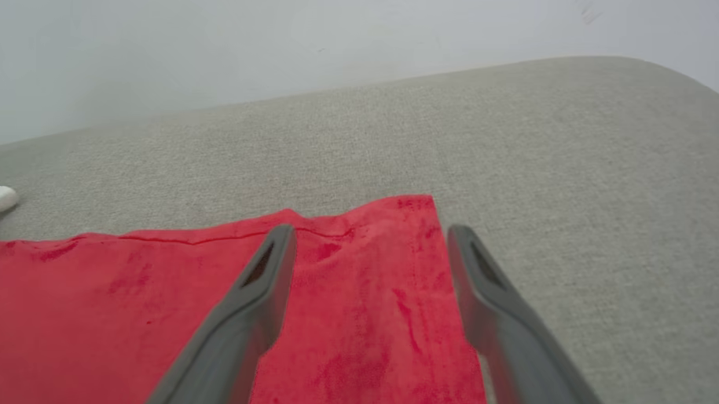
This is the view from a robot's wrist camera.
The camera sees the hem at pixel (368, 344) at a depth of 0.151 meters.
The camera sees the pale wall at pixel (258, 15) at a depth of 0.504 meters.
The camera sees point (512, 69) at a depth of 0.367 meters.
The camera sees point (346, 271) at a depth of 0.177 meters.
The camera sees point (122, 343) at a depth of 0.163 meters.
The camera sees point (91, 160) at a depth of 0.313 meters.
